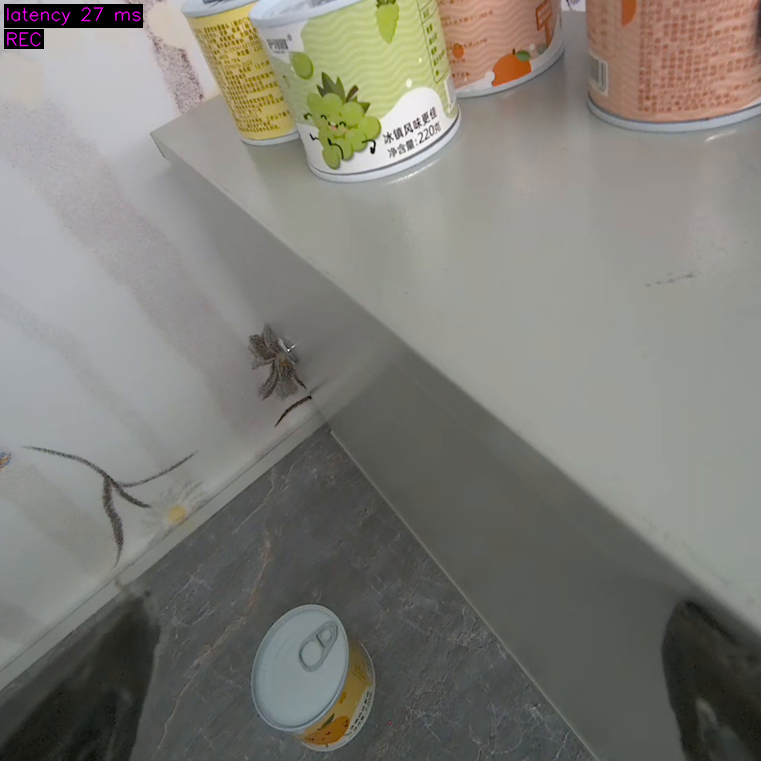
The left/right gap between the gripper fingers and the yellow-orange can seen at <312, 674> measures sixty-five millimetres left.
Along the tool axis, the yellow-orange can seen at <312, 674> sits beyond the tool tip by one hundred sixty-four millimetres.
